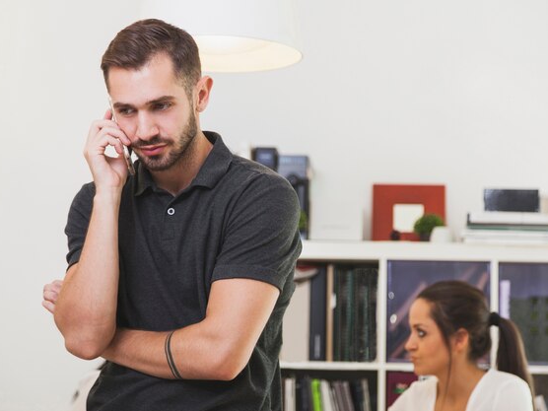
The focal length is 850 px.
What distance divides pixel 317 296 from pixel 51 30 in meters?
1.65

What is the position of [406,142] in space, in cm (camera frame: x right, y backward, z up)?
(58, -369, 27)

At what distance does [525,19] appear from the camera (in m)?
3.70

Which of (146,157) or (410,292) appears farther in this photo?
(410,292)

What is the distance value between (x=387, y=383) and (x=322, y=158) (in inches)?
39.9

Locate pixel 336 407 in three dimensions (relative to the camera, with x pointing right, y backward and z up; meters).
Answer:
(0.25, -3.33, -0.79)

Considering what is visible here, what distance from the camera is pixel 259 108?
372 cm

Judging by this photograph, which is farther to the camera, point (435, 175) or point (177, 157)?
point (435, 175)

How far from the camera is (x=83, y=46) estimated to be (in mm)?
3731

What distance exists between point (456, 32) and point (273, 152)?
1013 mm

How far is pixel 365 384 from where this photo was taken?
335 cm

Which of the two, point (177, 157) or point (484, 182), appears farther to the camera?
point (484, 182)

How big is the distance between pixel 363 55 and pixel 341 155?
0.45 metres

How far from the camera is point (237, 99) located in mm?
3728

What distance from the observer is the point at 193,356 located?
1578 millimetres

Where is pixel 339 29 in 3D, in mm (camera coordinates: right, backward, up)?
(289, -3737, 778)

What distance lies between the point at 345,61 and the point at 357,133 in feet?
1.06

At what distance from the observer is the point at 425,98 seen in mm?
3698

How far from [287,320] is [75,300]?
1748 millimetres

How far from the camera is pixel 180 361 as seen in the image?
5.21ft

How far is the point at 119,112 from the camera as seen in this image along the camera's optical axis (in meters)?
1.71
